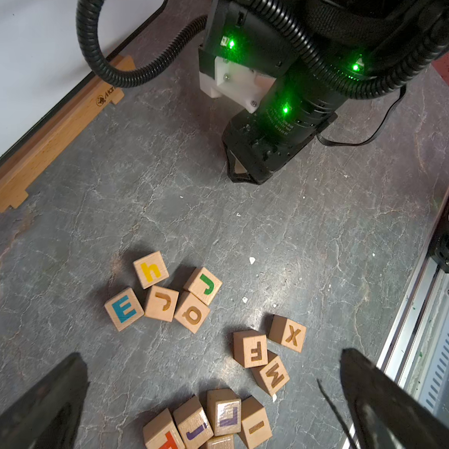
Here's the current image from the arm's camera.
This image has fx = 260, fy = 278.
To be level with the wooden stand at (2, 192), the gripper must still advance 14.2 cm.
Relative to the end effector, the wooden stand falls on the left.
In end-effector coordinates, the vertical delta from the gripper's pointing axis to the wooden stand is 0.6 cm up.
